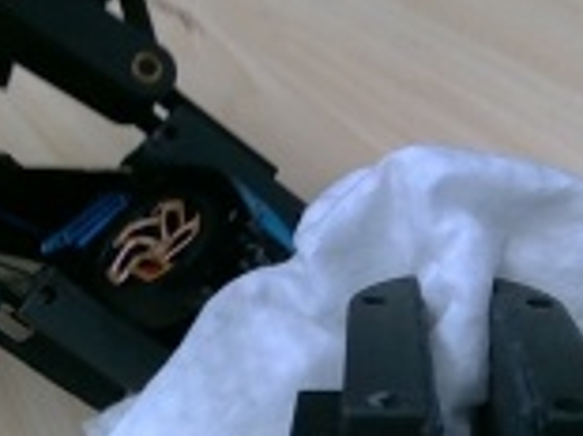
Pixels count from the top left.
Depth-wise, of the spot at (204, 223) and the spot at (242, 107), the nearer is the spot at (204, 223).
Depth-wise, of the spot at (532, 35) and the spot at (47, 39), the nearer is the spot at (47, 39).
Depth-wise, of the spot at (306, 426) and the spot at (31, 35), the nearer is the spot at (306, 426).
